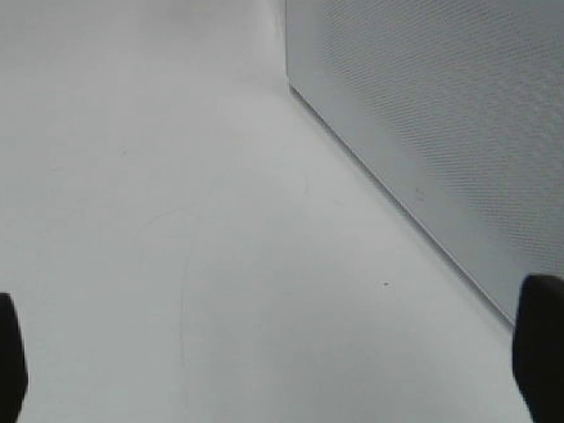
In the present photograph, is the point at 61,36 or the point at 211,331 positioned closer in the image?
the point at 211,331

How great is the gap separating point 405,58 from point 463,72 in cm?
5.0

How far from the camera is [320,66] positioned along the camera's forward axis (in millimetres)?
485

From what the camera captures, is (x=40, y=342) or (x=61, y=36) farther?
(x=61, y=36)

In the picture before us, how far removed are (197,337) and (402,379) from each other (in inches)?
5.13

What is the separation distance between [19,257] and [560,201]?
1.155 feet

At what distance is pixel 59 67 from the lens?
1.912ft

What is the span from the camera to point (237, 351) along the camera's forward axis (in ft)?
1.32

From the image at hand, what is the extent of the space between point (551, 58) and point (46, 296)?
0.34 metres

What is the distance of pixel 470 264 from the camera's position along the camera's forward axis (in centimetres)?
41.6

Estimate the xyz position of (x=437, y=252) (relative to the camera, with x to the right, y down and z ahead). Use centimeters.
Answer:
(10.8, 2.9, 44.6)

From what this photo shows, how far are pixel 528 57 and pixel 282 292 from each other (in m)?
0.22

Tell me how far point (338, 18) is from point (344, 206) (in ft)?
0.44

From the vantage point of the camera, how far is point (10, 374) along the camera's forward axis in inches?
4.59

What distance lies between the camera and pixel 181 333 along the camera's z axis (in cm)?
41.1

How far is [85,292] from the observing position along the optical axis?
17.00 inches

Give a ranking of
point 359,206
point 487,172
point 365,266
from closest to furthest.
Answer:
point 487,172, point 365,266, point 359,206

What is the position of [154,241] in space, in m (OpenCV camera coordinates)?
(-0.092, 0.021, 0.457)

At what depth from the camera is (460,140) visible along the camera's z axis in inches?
14.43

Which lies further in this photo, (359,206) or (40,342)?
(359,206)

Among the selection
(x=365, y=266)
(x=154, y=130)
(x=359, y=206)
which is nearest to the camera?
(x=365, y=266)

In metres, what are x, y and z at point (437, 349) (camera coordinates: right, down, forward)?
(0.097, 0.085, 0.401)

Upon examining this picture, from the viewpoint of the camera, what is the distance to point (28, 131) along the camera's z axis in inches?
20.92
